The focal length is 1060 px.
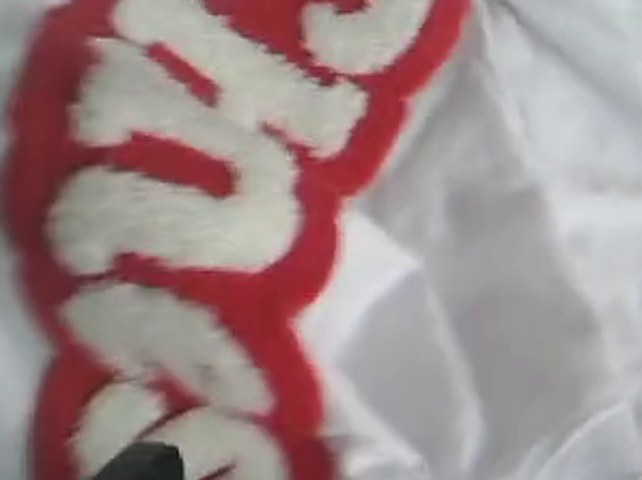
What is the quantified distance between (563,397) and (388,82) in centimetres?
10.0

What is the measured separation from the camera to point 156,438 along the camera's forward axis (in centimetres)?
25.2

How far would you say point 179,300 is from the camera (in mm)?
262

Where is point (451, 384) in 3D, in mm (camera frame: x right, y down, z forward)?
(35, 38, 280)

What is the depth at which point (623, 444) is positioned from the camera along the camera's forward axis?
28.7 centimetres

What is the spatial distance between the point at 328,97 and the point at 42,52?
74 millimetres

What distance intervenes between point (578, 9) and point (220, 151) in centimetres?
12.7

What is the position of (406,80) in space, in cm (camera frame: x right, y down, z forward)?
(2.4, -4.5, 30.1)

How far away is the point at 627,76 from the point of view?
12.79 inches

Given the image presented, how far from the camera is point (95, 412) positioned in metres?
0.251

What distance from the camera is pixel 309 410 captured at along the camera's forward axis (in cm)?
26.4

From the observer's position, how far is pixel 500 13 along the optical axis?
0.316m

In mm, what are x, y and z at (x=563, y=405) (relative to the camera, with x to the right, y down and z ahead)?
(66, 45, 286)

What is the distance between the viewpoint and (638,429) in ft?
0.953

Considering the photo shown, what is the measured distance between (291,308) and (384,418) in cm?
3.7

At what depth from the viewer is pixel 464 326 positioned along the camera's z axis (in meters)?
0.286

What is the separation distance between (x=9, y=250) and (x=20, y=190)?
1.4cm
